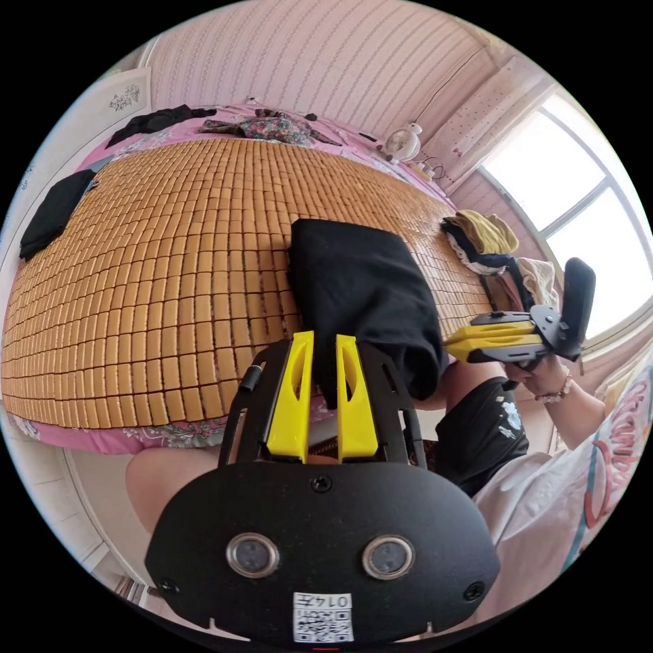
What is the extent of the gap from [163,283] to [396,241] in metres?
0.402

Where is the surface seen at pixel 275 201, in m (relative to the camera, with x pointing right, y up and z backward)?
(-0.117, 0.288, -0.350)

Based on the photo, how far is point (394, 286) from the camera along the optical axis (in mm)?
274

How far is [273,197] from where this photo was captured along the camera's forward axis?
1.148 ft

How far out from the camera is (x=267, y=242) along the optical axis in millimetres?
298

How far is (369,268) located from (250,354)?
0.205m

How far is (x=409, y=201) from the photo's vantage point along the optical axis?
654mm

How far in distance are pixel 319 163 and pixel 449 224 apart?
576 mm

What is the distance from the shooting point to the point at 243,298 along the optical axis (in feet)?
0.819

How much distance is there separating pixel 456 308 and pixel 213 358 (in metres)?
0.571

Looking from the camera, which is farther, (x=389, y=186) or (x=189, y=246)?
(x=389, y=186)

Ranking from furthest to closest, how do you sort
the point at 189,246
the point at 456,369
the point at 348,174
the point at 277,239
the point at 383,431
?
the point at 348,174
the point at 456,369
the point at 277,239
the point at 189,246
the point at 383,431

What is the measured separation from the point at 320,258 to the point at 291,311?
86 millimetres

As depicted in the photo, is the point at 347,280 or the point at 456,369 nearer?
the point at 347,280

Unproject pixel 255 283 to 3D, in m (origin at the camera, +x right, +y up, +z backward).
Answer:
(-0.109, 0.072, -0.265)

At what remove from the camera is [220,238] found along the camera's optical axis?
10.34 inches

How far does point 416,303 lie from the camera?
27.1cm

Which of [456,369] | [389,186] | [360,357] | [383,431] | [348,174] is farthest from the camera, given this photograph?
[389,186]

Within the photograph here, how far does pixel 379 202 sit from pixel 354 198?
110 mm

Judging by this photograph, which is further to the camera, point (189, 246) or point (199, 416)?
point (189, 246)

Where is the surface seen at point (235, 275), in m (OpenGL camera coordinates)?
(-0.138, 0.084, -0.255)

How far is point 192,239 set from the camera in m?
0.242

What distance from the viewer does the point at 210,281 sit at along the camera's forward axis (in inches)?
9.31
